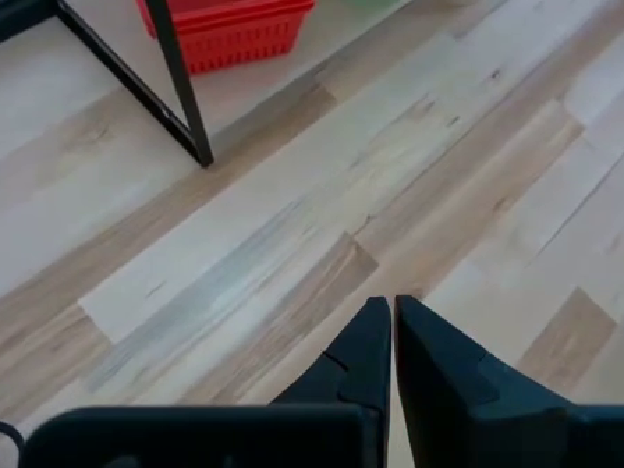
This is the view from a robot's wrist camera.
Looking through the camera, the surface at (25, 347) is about 324 millimetres away.
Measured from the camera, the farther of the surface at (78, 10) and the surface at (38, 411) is the surface at (78, 10).
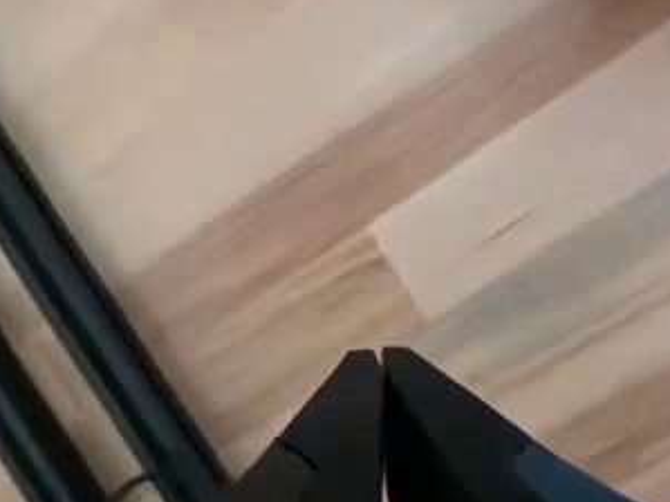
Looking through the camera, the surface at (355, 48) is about 276 millimetres away.
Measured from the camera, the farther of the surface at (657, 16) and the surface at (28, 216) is the surface at (28, 216).
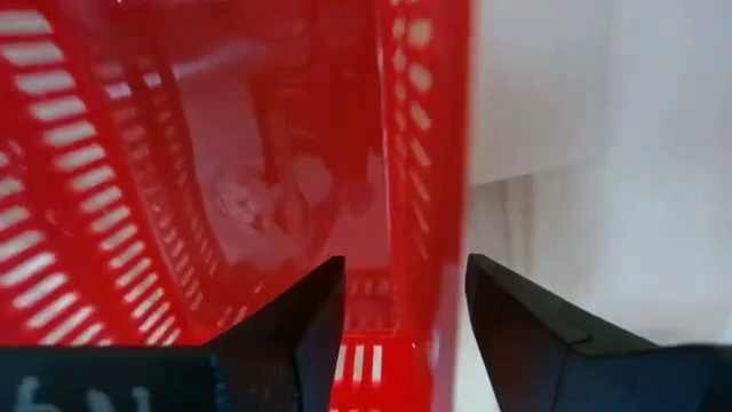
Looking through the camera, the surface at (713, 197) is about 114 millimetres away.
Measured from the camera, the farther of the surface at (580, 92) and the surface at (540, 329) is the surface at (580, 92).
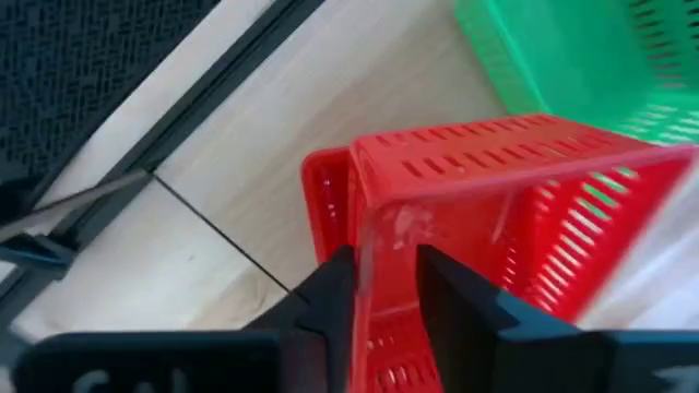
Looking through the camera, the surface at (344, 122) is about 214 millimetres away.
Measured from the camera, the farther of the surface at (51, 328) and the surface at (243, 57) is the surface at (51, 328).
